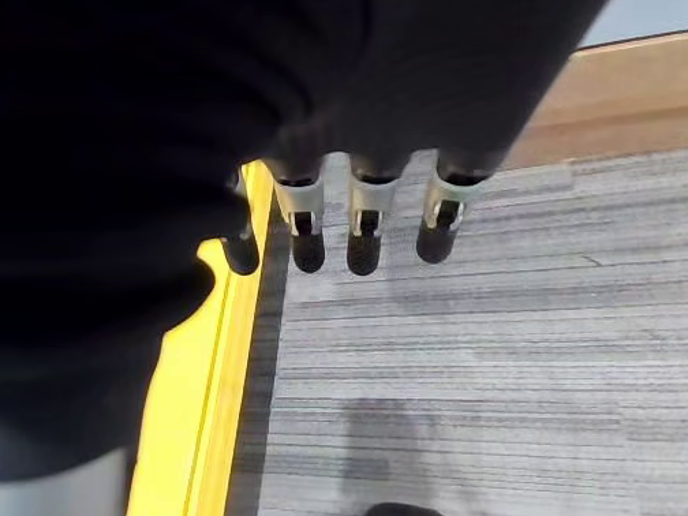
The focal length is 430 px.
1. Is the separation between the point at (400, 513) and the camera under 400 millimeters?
No
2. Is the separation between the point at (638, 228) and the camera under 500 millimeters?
No
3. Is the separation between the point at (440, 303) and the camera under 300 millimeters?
No
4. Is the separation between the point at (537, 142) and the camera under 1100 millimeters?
Yes
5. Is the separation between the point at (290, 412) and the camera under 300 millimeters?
No
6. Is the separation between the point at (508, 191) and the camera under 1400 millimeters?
Yes
